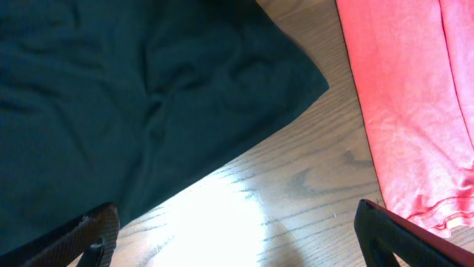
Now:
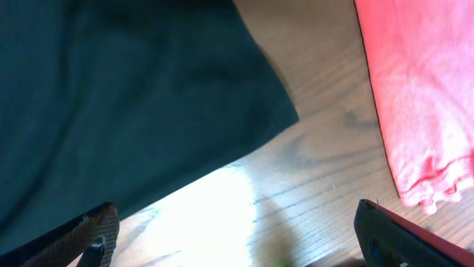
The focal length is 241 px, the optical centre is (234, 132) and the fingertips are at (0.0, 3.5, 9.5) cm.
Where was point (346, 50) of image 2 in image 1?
[345, 103]
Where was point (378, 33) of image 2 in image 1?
[369, 91]
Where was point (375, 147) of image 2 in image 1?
[370, 183]
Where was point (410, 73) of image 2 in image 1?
[398, 123]
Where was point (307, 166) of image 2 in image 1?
[312, 195]
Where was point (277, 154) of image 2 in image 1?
[287, 183]
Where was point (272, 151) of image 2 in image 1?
[282, 180]
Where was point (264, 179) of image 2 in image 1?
[275, 203]
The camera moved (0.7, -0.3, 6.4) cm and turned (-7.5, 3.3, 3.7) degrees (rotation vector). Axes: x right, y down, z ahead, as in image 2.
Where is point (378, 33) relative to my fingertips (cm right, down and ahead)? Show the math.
Match in image 1: (369, 91)
Lens distortion: small
Without the rotation = (369, 91) rotated by (7.5, -3.3, -3.7) degrees = (352, 51)
Parallax in x = 352 - 378 = -26 px
Pixels from centre = 352 - 234 = 118 px
Depth = (focal length * move right - pixels from centre * move ahead) / parallax = (241 * 0.7 - 118 * 6.4) / (-26) = (168.7 - 755.2) / (-26) = -586.5 / (-26) = 22.6 cm
Right of the camera ~ 13.6 cm
Down from the camera ~ -9.4 cm
From the fingertips = (right, down, depth) - fingertips = (13.6, -9.4, 22.6) - (0.0, 3.5, 9.5) = (13.6, -12.9, 13.1) cm
Between the fingers? no
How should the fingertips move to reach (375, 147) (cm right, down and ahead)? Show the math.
Match in image 1: (370, 183)
Lens distortion: small
Without the rotation = (370, 183) rotated by (7.5, -3.3, -3.7) degrees = (352, 142)
Parallax in x = 352 - 375 = -23 px
Pixels from centre = 352 - 234 = 118 px
Depth = (focal length * move right - pixels from centre * move ahead) / parallax = (241 * 0.7 - 118 * 6.4) / (-23) = (168.7 - 755.2) / (-23) = -586.5 / (-23) = 25.5 cm
Right of the camera = (x - centre x) * depth / focal length = (375 - 234) * 25.5 / 241 = 14.9 cm
Down from the camera = (y - centre y) * depth / focal length = (147 - 132) * 25.5 / 241 = 1.6 cm
From the fingertips = (right, down, depth) - fingertips = (14.9, 1.6, 25.5) - (0.0, 3.5, 9.5) = (14.9, -1.9, 16.0) cm
Between the fingers? no
